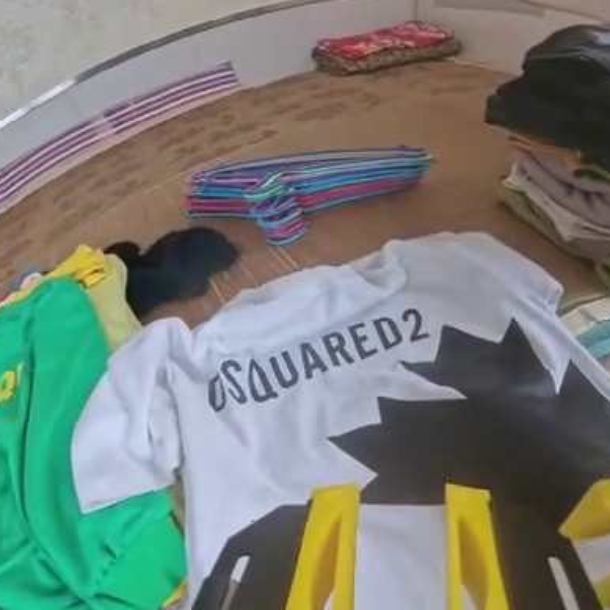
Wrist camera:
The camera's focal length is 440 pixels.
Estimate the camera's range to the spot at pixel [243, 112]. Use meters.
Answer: approx. 2.100 m
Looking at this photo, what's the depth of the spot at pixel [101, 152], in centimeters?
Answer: approx. 236.0 cm
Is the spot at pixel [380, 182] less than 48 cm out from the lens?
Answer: no
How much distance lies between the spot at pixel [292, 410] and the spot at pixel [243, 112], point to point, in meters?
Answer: approx. 1.878 m
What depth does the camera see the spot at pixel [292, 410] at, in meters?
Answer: approx. 0.567 m
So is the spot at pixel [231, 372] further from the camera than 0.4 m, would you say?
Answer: yes
